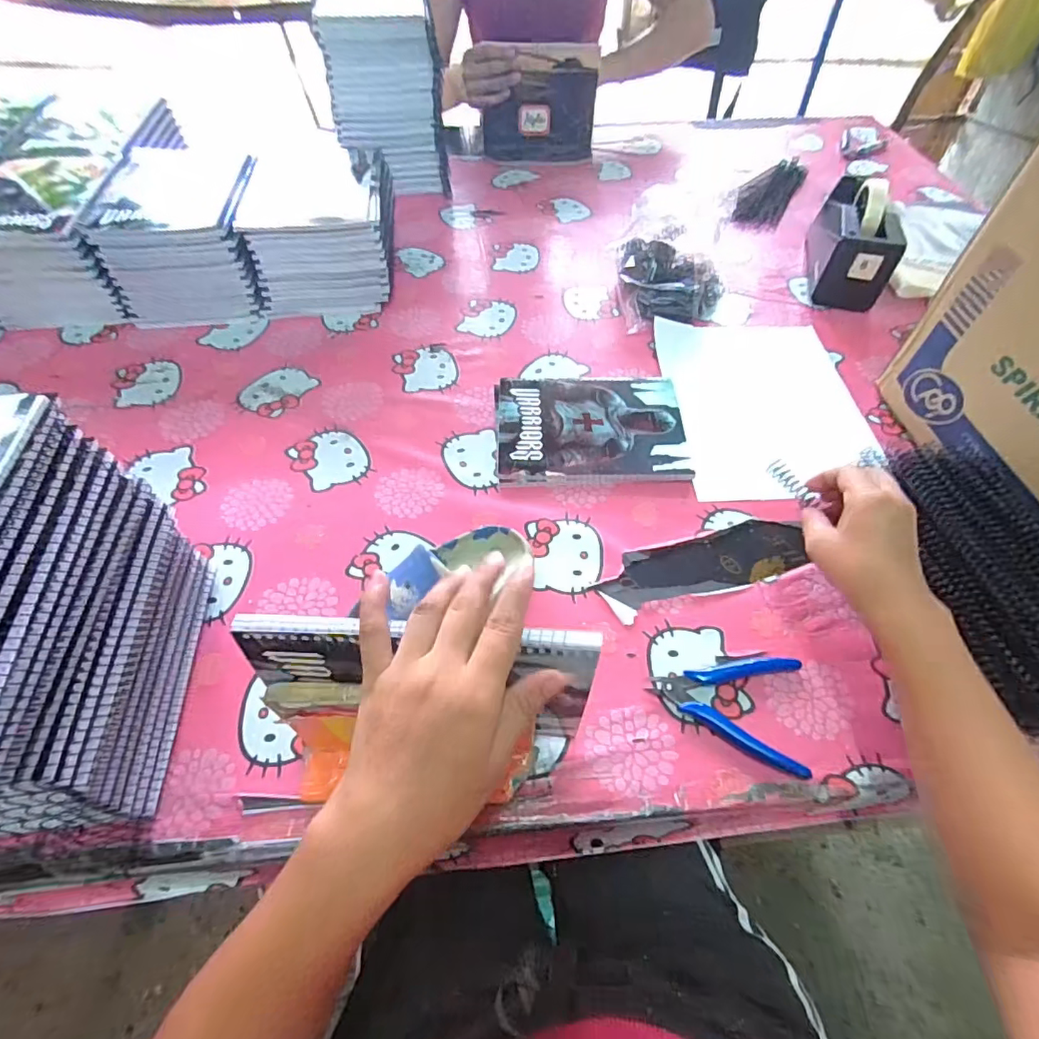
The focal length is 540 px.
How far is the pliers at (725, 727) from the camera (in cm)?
41.8
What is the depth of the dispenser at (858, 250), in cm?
73.0
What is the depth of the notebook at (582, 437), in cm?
58.2
